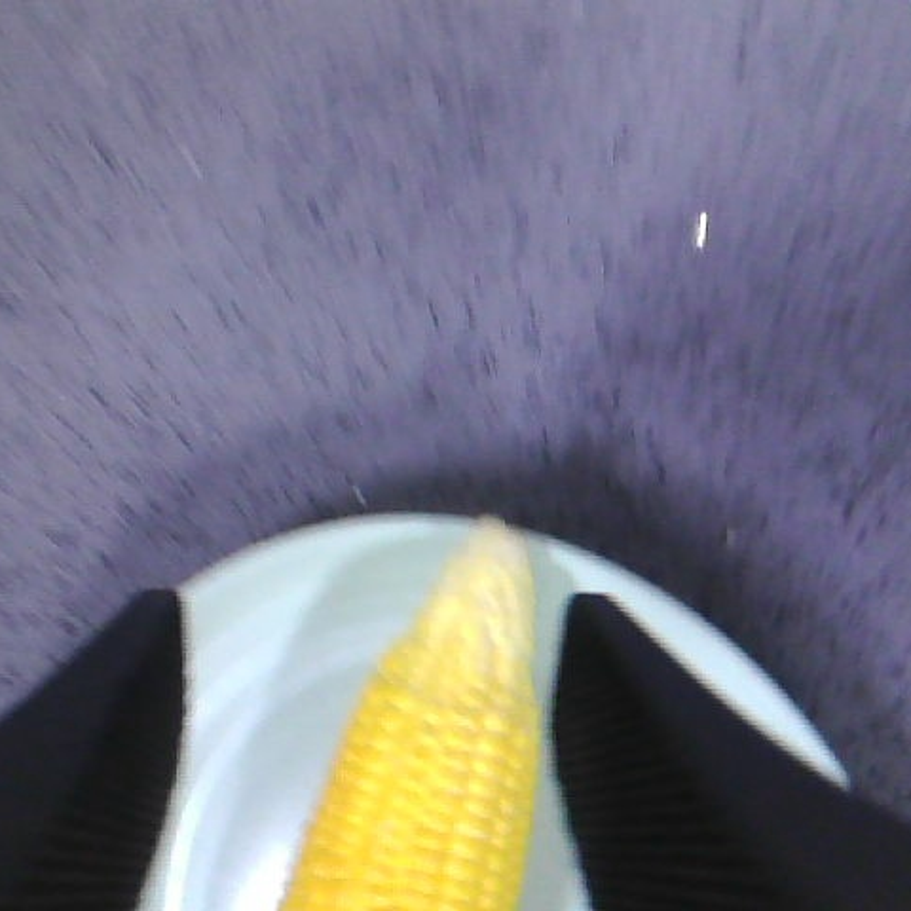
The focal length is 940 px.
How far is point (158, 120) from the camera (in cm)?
27.7
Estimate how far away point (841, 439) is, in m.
0.227
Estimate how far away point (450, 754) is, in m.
0.176
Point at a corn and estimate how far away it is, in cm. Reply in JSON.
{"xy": [426, 811], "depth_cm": 17.6}
